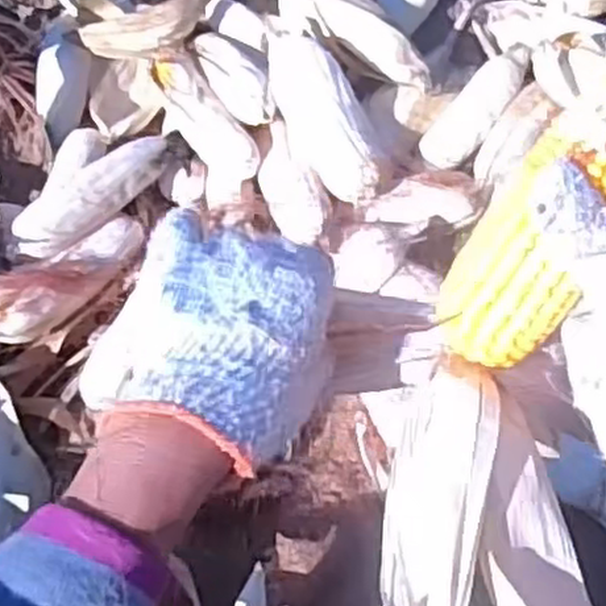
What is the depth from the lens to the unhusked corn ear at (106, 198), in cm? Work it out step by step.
Opposite edges: (16, 253), (179, 139)
Physical size across the view: about 20.3 cm
Apparent size = sqrt((179 - 16)^2 + (253 - 139)^2) = 199 px
Focal length: about 860 px
Depth = focal length * physical size / apparent size = 860 * 20.3 / 199 = 87.7 cm
